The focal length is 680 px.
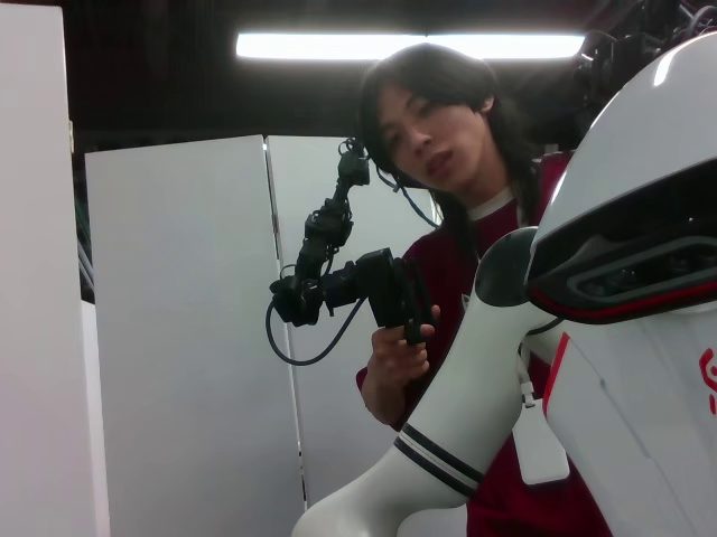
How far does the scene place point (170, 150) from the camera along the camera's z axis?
4.940 ft

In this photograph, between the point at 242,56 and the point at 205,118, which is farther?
the point at 205,118

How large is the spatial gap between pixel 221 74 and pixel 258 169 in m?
3.401

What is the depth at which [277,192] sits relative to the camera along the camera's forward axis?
59.73 inches

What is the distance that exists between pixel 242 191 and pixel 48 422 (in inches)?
31.45

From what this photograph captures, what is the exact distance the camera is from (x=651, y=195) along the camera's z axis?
0.858 ft

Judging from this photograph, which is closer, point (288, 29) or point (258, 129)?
point (288, 29)

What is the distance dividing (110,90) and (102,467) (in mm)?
3820

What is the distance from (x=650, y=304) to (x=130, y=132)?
521.7 cm

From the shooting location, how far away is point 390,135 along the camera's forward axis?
0.950 meters

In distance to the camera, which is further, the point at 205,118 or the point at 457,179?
the point at 205,118

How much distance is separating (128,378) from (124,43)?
3426mm

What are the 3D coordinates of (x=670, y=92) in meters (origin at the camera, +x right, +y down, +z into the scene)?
(0.133, -0.075, 0.286)

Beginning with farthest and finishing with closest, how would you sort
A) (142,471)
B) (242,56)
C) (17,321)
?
(242,56) → (142,471) → (17,321)

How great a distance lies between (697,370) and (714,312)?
3.0cm

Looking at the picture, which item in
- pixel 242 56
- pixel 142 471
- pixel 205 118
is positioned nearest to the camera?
pixel 142 471

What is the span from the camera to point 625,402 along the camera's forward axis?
0.364m

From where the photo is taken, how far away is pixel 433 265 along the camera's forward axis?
1061 mm

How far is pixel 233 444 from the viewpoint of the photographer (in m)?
1.429

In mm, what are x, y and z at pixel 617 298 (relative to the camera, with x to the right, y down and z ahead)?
(119, 12, 307)

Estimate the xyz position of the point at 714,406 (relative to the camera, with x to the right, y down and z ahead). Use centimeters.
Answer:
(15.9, 5.9, 30.2)

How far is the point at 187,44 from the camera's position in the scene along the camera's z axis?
4353mm

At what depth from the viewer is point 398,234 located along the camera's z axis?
1602 mm
